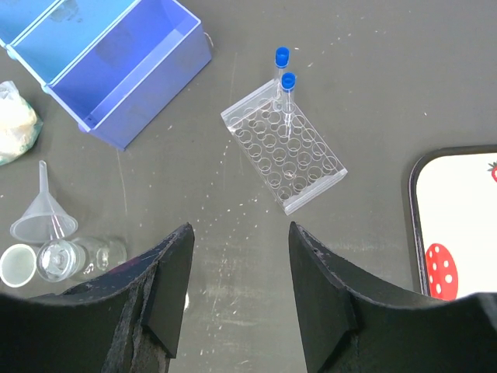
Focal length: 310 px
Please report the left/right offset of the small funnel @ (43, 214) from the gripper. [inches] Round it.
left 9 inches
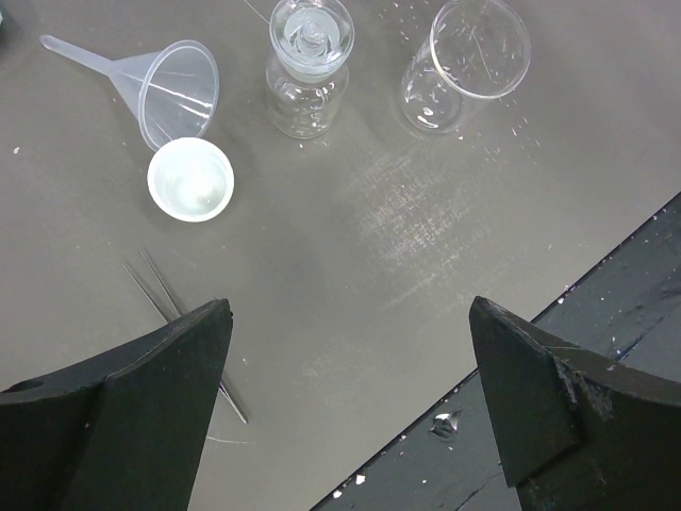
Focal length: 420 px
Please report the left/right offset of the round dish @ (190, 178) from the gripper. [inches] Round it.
left 4 inches
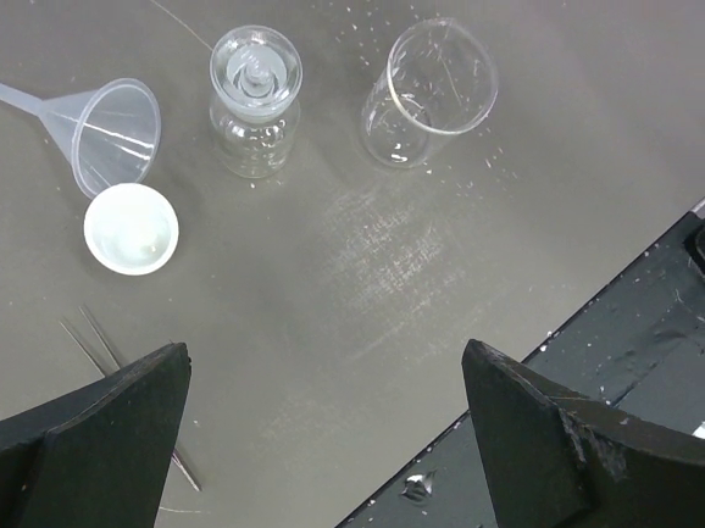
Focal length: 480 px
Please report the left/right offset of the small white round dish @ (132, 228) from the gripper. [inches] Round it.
left 4 inches
